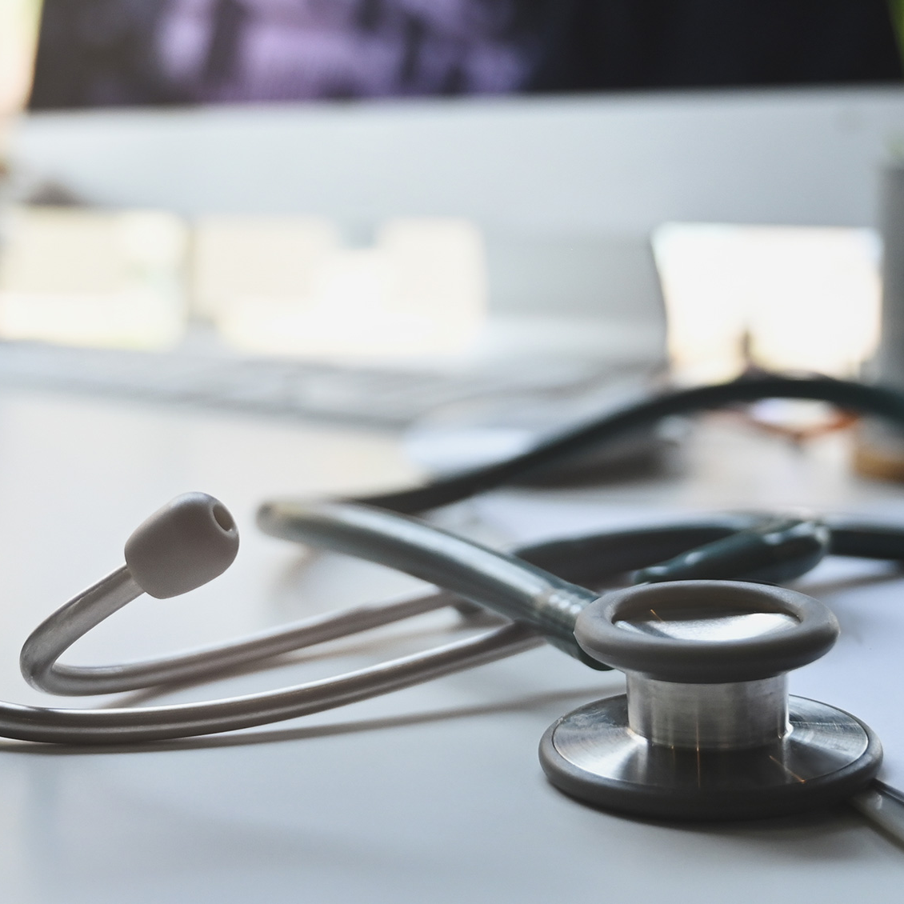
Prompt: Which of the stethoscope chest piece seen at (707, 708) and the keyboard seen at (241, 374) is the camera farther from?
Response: The keyboard

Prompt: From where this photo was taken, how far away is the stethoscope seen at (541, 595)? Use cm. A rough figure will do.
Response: 37 centimetres

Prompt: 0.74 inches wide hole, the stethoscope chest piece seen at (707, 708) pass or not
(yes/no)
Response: No

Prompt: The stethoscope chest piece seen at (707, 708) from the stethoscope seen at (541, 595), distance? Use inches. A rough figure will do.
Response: 2 inches

